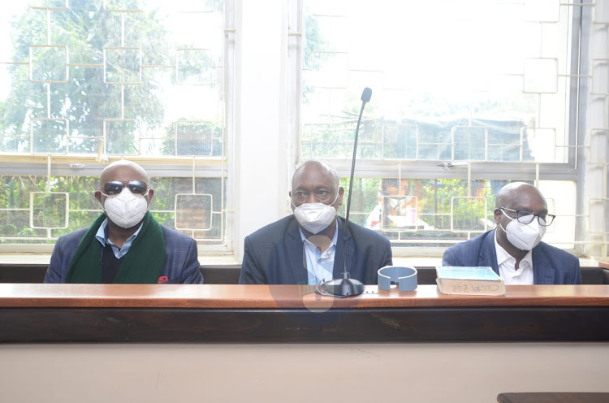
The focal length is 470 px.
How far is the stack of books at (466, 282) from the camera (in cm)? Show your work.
Edges: (436, 280), (504, 282)
Actual size ≈ 16.5 cm
Size in pixels = √((504 − 436)² + (282 − 280)²) = 68 px
Depth = focal length × actual size ÷ size in pixels = 470 × 16.5 ÷ 68 = 114.0 cm
